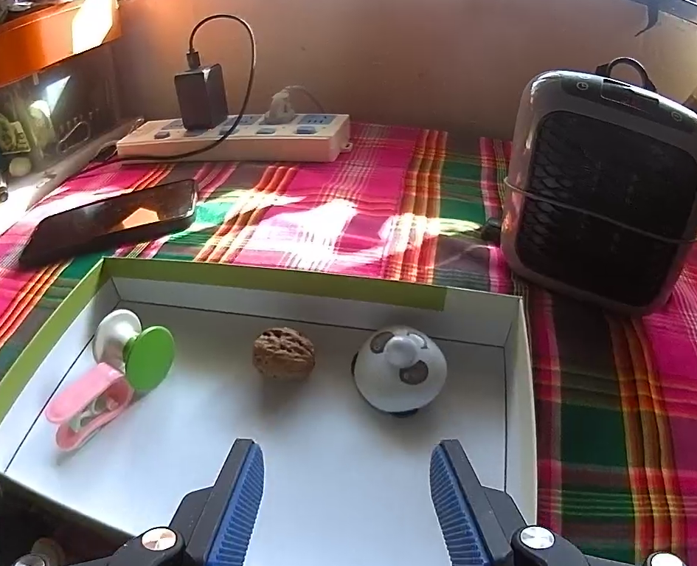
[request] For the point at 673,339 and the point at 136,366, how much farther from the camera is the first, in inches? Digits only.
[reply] 1.3
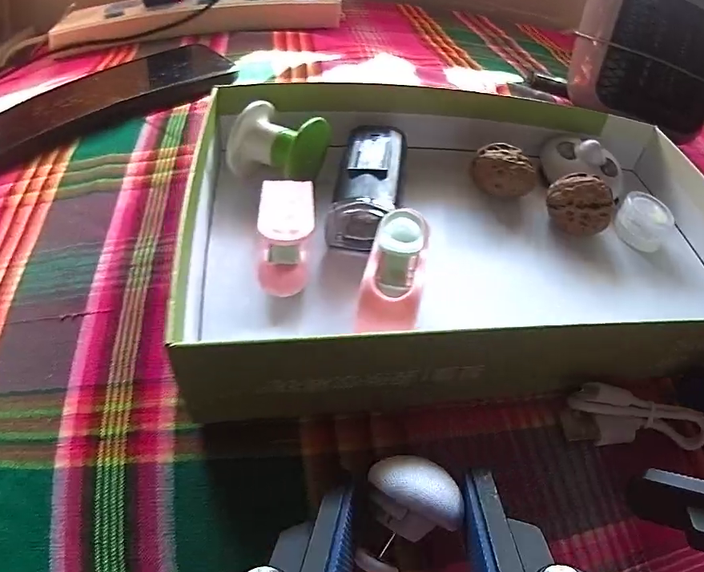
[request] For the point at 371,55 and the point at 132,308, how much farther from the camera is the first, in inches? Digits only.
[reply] 6.8
